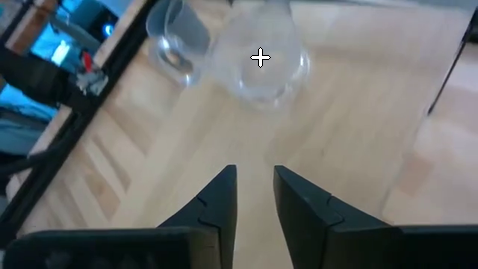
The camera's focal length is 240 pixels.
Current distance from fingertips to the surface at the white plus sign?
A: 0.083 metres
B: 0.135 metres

B: 0.135 metres

